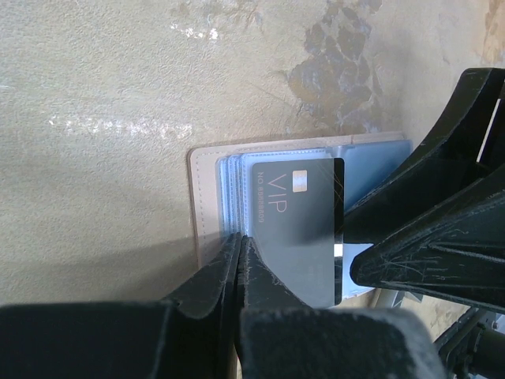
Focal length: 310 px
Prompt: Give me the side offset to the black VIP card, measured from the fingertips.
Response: 2.9 cm right

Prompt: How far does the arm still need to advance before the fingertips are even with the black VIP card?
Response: approximately 1.4 cm

